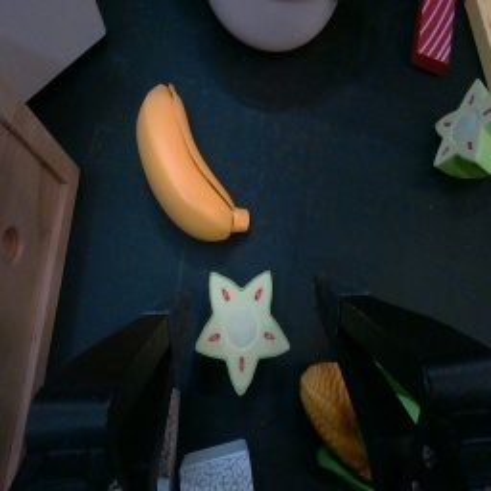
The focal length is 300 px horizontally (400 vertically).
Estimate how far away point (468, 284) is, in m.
0.202
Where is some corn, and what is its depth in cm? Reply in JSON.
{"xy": [325, 396], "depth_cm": 15.2}
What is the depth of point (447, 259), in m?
0.204
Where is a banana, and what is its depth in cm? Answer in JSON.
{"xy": [175, 167], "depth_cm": 16.8}
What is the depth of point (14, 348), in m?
0.149
